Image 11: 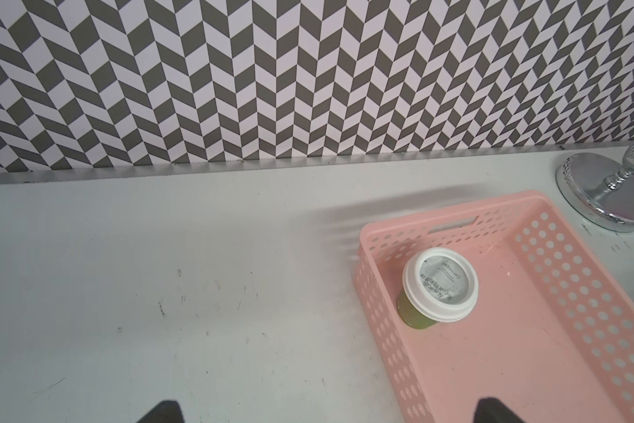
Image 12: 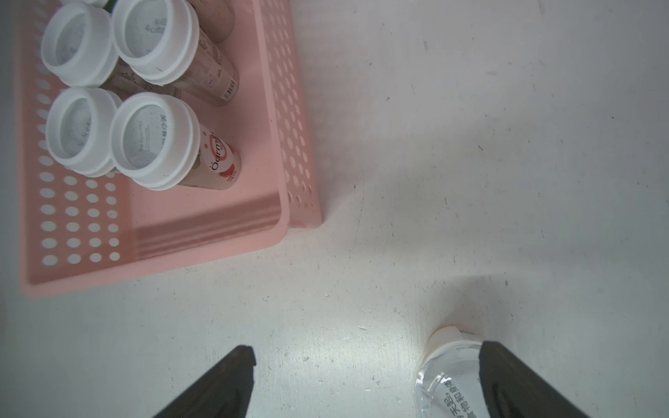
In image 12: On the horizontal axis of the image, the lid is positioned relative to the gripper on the left.
